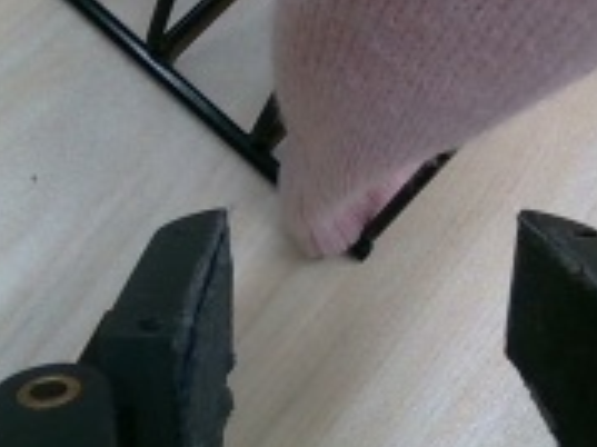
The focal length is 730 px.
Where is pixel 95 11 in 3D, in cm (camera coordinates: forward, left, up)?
(16.7, 4.7, 4.9)

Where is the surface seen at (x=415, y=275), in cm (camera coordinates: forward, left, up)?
(16.5, -2.7, -1.2)

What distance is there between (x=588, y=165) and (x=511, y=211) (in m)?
0.023

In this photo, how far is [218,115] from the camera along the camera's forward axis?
164 mm

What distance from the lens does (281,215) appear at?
0.522 feet

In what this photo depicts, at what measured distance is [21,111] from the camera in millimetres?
164

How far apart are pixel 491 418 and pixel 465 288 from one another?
29 millimetres

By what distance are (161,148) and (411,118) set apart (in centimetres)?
8.6

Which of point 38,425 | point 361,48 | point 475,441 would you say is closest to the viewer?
point 38,425

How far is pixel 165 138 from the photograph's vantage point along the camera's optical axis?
0.543 feet

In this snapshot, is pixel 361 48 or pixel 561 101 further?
pixel 561 101

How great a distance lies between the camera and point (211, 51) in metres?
0.171

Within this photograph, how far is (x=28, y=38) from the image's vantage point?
16.8 cm

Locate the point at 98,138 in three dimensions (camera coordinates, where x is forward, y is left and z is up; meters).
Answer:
(0.164, 0.045, 0.019)

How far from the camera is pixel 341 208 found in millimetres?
131

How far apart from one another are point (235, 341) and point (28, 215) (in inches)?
2.10

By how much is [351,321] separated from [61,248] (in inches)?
2.59

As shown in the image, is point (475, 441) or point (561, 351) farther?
point (475, 441)

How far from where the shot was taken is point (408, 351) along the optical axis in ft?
0.529

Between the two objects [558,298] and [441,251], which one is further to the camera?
[441,251]

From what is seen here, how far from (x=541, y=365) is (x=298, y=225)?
65 mm

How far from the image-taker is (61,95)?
0.544ft

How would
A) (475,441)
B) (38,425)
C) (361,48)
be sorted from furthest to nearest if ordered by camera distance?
(475,441) > (361,48) > (38,425)
